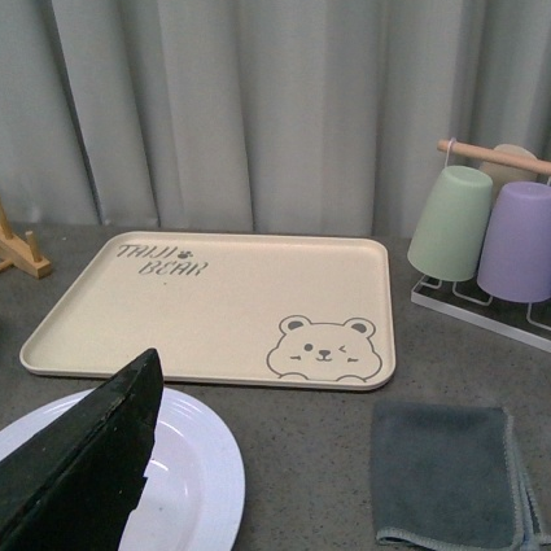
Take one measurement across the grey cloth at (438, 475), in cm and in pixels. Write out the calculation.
Actual size ≈ 12.3 cm
Edge pixels: (371, 475), (527, 475)
Size in the image = 527 - 371 = 156 px
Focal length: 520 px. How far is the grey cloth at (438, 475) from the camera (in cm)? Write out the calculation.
Distance from the camera = focal length * actual size / size in the image = 520 * 12.3 / 156 = 41.0 cm
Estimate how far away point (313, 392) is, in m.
0.50
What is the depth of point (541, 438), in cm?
44.8
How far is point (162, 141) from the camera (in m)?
0.72
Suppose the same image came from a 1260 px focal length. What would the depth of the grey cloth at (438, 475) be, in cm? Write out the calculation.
Distance from the camera = focal length * actual size / size in the image = 1260 * 12.3 / 156 = 99.3 cm
